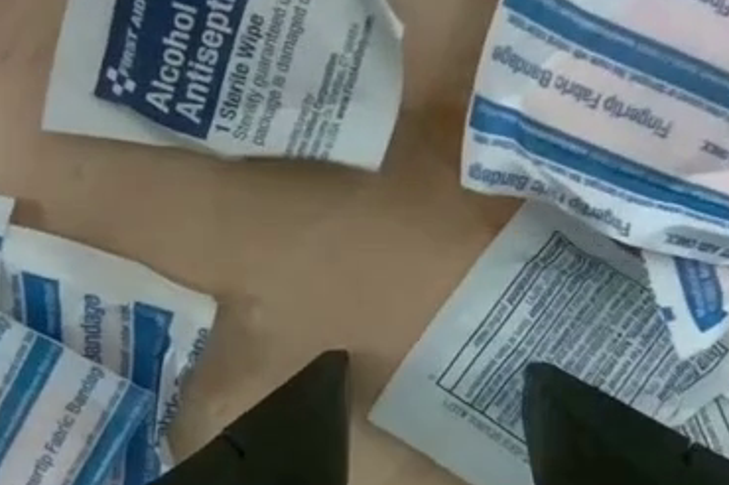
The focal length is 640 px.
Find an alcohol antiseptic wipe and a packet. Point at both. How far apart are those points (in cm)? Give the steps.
Alcohol antiseptic wipe: at (235, 24), depth ≈ 9.2 cm
Packet: at (570, 359), depth ≈ 11.1 cm
Offset across the image ≈ 7.4 cm
Depth offset = 11.1 - 9.2 = 1.9 cm
Distance = √(offset across the image² + depth offset²) = √(7.4² + 1.9²) = 7.6 cm
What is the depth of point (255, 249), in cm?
10.3
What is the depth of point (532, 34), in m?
0.087
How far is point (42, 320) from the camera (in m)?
0.101
